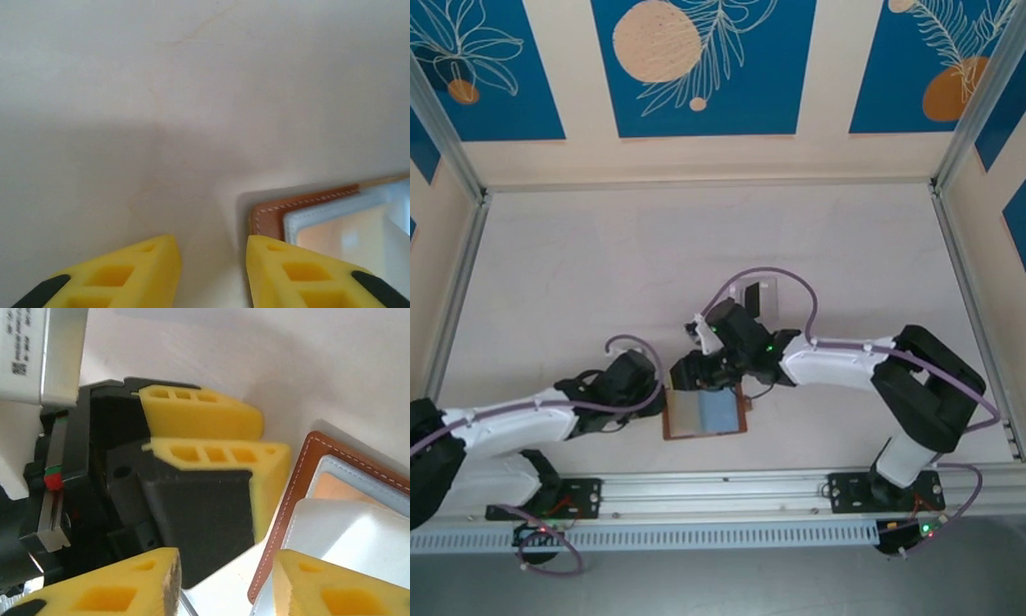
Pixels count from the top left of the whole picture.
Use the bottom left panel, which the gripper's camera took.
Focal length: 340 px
Prompt: What's the range from the camera to pixel (242, 407) in centimetres?
Response: 16.9 cm

Prompt: Please give distance of the card holder located at (362, 520) from pixel (231, 474). Answer in centimetres.
Response: 6.0 cm

Prompt: How far from the camera would you say pixel (2, 432) is in centimetres?
Response: 10.6 cm

Prompt: Who is nearer to the camera, the card holder located at (362, 520) or pixel (398, 605)?
Response: Pixel (398, 605)

Prompt: Taking 4 cm as the threshold, is pixel (1, 362) beyond it from the camera? Reply YES or NO.
Response: YES

